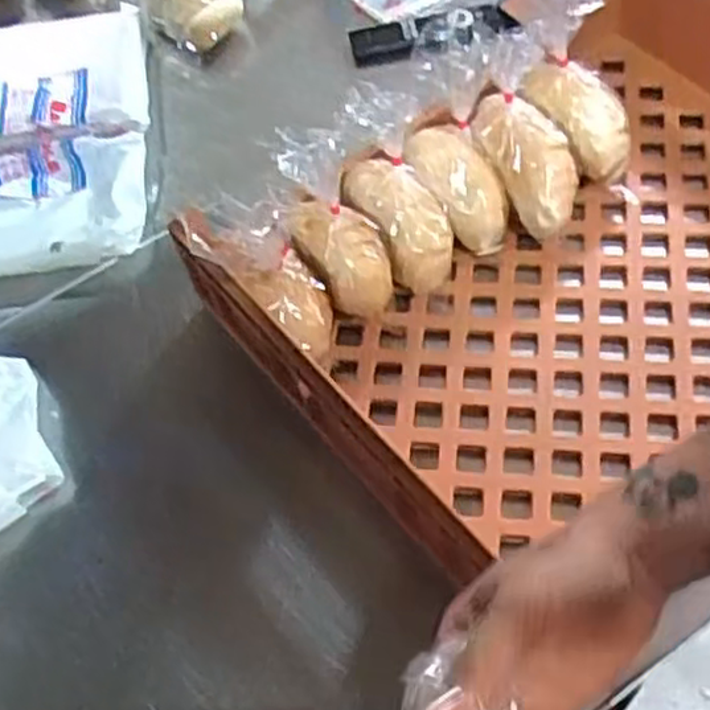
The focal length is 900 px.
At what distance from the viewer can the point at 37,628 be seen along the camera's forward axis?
0.724 m

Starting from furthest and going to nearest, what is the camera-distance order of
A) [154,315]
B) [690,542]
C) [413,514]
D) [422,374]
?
[154,315], [422,374], [413,514], [690,542]

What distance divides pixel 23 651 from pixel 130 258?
371 millimetres

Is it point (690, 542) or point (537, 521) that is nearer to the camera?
point (690, 542)

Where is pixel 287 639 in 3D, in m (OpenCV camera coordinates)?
(-0.051, 0.214, 0.670)

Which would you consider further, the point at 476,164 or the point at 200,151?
the point at 200,151

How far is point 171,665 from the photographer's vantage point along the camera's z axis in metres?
0.680

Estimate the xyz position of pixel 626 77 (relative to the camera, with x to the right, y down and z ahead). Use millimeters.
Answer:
(275, -280, 915)

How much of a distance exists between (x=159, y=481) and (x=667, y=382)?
1.428ft

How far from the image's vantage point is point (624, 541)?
0.400 metres

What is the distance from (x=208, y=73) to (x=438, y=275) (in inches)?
16.76

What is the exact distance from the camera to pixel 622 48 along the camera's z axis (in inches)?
35.89

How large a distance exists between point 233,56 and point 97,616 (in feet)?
2.119

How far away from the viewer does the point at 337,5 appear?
103.7 cm

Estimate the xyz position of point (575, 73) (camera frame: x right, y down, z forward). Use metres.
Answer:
(0.199, -0.251, 0.813)

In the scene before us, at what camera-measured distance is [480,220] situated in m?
0.799

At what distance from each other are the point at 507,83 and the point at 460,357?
0.773ft

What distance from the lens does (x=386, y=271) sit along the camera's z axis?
75.5 centimetres

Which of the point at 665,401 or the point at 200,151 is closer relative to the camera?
the point at 665,401

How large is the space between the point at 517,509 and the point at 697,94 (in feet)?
1.535

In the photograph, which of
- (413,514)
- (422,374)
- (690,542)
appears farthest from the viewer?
(422,374)

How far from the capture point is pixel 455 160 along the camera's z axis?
31.02 inches

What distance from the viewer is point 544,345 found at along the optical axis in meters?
0.773
